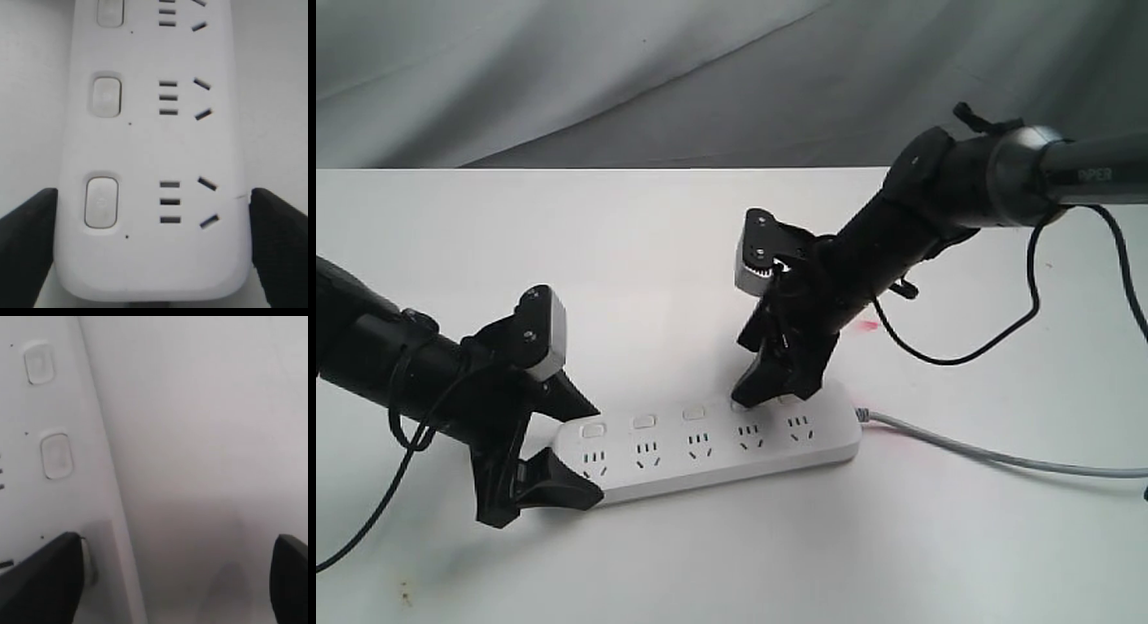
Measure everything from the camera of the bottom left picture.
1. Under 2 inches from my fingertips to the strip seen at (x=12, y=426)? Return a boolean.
False
